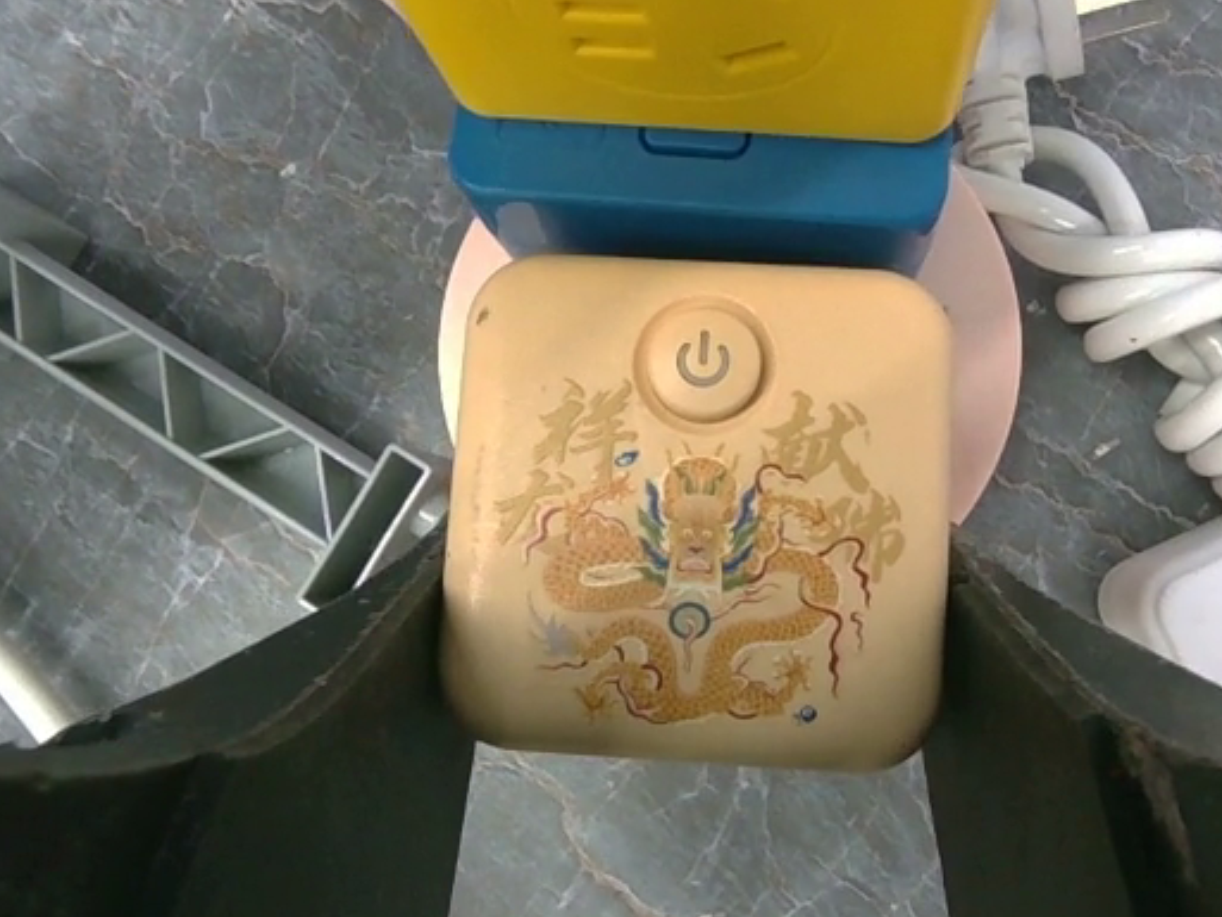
### From the viewpoint of someone looking back toward the camera, is the beige cube plug right of the grey bracket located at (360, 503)?
No.

### Suppose a robot labels objects in order along a horizontal pass, and the grey bracket gets an earlier label than the beige cube plug. Did it start at the right or left?
Left.

### In a camera coordinate system whose z axis points into the scene, would the grey bracket sit at a lower z than the beige cube plug?
No.

